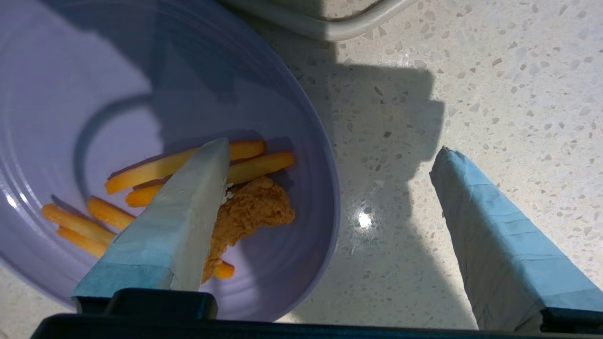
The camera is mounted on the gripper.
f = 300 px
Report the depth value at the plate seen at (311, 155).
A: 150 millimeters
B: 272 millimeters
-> A
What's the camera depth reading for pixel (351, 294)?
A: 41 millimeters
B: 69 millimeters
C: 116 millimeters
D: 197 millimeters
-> D
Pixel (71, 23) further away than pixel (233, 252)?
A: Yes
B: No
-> B
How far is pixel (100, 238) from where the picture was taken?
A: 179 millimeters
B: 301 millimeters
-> A
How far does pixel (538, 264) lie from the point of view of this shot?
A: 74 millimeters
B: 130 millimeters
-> A
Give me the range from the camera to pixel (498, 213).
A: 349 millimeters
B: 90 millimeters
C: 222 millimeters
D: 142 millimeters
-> B
